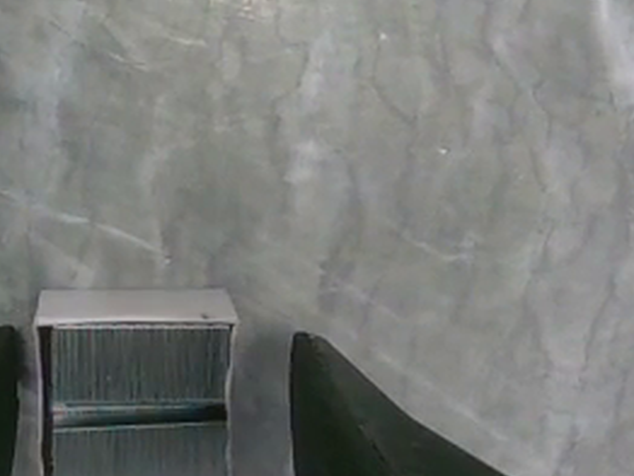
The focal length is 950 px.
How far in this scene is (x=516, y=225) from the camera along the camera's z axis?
16.2 cm

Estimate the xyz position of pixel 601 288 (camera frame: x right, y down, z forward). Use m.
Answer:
(0.047, 0.009, 0.168)

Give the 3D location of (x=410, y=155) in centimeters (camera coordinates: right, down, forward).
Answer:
(1.4, -1.3, 15.5)

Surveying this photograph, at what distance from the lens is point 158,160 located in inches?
5.72

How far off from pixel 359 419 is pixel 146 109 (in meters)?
0.06

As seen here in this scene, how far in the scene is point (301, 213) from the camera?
15.3 cm

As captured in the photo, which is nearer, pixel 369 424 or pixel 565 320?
pixel 369 424

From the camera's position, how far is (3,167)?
0.14 metres

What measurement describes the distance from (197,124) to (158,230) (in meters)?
0.02

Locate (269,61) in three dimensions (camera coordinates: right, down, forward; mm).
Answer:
(-7, -27, 146)

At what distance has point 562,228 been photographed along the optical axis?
16.4 cm

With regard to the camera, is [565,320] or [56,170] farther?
[565,320]

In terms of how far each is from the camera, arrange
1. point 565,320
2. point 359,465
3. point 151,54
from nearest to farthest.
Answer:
point 359,465 < point 151,54 < point 565,320

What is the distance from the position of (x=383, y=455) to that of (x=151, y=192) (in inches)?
2.59

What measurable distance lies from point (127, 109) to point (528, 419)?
87 millimetres

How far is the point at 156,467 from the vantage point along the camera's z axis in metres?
0.14

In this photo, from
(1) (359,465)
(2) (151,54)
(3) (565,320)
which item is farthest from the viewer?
(3) (565,320)

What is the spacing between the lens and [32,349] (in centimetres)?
14.7

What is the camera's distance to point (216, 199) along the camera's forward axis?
14.9 centimetres

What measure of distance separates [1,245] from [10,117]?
0.065 feet

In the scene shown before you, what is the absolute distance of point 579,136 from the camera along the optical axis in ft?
0.53

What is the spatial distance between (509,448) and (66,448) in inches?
3.07
